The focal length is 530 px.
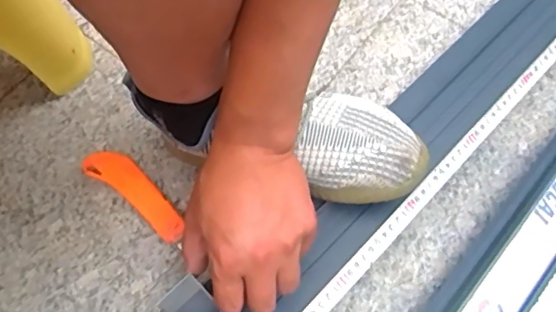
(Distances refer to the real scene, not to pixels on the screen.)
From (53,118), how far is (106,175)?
0.113 meters

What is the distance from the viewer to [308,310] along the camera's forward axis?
468mm

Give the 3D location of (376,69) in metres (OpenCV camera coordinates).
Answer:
(0.120, -0.105, 0.643)

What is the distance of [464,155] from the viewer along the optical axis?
533 mm

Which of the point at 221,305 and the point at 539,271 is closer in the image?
the point at 221,305

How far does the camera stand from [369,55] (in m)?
0.648

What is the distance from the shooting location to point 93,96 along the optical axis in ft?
2.062

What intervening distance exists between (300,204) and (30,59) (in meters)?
0.350

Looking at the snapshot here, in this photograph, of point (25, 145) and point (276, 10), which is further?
point (25, 145)

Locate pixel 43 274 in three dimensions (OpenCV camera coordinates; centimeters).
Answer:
(-24.2, 12.3, 54.4)

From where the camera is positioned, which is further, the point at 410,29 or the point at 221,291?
the point at 410,29

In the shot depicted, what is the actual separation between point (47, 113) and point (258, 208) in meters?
0.352

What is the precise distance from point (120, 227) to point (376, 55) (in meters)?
0.362

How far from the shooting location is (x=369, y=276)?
0.544 meters

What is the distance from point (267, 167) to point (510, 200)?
0.315m

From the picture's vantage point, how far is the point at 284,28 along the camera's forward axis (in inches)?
13.37

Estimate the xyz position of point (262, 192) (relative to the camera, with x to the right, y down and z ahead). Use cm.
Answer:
(-1.2, 2.8, 40.3)

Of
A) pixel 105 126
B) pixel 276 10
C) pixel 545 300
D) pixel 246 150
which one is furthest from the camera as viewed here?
pixel 105 126

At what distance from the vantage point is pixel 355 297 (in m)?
0.535

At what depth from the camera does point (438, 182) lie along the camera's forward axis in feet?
1.709

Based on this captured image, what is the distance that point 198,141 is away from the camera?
476 mm

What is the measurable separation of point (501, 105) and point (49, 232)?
499 millimetres

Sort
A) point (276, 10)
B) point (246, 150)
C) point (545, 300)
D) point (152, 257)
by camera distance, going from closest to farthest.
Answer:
point (276, 10), point (246, 150), point (545, 300), point (152, 257)
